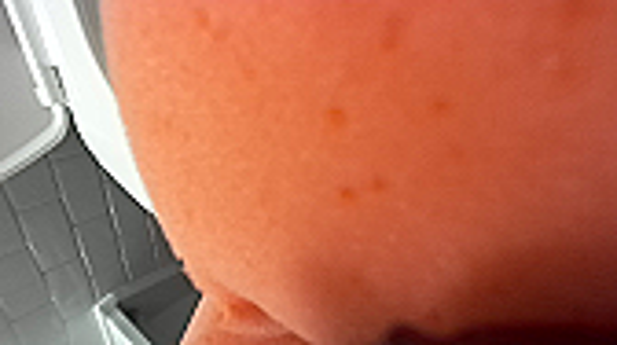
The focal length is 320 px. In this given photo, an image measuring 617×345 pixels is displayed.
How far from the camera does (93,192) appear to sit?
0.712 m

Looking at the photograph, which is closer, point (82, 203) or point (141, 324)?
point (82, 203)

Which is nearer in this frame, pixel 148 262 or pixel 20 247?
pixel 20 247

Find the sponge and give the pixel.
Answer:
(387, 155)

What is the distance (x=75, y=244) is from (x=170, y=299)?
1.175 feet

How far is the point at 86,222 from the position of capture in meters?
0.724

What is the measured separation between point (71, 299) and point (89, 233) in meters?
0.175

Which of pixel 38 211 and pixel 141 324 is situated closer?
pixel 38 211

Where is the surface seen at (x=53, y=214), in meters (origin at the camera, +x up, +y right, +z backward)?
(-0.082, -0.513, -0.663)

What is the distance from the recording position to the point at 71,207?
688mm

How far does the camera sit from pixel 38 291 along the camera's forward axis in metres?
0.699

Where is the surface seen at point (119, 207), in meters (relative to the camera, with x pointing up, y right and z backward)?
(-0.077, -0.436, -0.772)

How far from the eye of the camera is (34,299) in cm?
69.7

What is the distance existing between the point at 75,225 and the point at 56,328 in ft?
0.904

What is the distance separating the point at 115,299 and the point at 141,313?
100 millimetres

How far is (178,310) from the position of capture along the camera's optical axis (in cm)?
98.9

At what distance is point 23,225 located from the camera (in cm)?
63.0

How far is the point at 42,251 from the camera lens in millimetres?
673
